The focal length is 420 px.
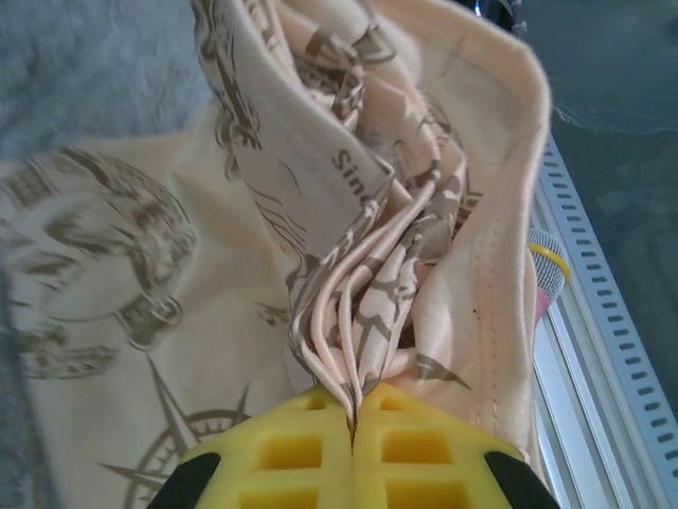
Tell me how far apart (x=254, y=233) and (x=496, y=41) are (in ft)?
0.482

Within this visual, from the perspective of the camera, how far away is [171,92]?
26.8 centimetres

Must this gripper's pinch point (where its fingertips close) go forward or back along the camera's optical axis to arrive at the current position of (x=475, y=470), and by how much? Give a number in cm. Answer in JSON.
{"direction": "back", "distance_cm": 3.5}

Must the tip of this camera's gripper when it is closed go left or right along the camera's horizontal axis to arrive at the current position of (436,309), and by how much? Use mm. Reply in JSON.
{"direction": "right", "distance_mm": 22}

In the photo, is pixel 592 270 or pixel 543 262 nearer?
pixel 543 262

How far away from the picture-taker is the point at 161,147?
237 millimetres

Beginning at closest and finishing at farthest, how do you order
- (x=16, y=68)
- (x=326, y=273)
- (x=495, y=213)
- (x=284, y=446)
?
1. (x=284, y=446)
2. (x=326, y=273)
3. (x=495, y=213)
4. (x=16, y=68)

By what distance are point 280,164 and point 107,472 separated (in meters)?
0.158

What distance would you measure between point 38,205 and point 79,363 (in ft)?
0.263

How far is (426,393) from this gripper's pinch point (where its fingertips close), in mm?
20

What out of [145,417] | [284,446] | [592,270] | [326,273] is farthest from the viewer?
[592,270]

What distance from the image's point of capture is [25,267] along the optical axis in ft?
0.617

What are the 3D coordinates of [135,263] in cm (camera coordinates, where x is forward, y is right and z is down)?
(20.4, -10.3, 0.4)

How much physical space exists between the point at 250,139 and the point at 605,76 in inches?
19.60

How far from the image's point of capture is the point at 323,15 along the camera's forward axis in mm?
117

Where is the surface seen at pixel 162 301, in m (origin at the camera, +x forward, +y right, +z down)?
(0.202, -0.089, 0.023)

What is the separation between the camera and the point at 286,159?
0.115 meters

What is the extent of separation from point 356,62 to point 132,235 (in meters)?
0.148

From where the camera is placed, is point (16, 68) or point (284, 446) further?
point (16, 68)

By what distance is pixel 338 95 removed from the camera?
11.8 cm

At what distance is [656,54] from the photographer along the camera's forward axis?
52.7 cm

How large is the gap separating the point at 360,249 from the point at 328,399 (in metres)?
0.035

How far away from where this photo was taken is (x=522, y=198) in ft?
0.373

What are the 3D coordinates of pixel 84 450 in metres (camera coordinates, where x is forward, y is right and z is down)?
(0.177, -0.112, 0.084)

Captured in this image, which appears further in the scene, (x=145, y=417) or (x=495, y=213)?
(x=145, y=417)

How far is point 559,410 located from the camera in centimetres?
27.1

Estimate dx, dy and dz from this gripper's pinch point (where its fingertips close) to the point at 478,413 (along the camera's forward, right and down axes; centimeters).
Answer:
(1.1, 3.2, 0.5)
